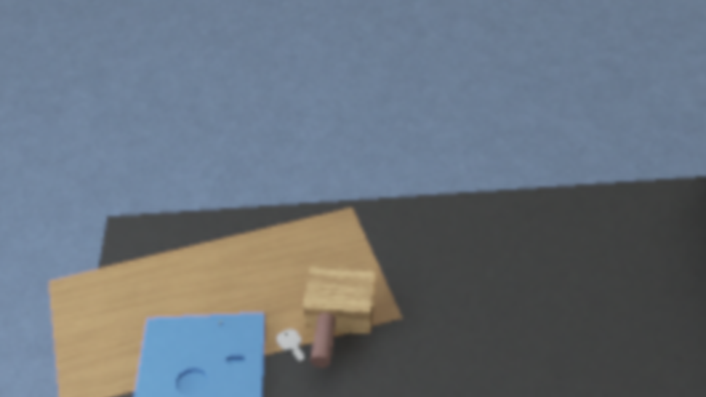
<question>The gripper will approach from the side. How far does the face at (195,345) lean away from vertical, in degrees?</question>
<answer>Around 90°.</answer>
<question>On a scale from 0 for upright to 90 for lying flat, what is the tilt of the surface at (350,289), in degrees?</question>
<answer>Around 90°.</answer>
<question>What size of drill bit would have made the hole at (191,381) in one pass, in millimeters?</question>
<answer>Around 38 millimetres.</answer>
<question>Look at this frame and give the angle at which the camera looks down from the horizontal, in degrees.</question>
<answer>Around 44°.</answer>
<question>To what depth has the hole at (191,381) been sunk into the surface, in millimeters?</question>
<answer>Around 8 millimetres.</answer>
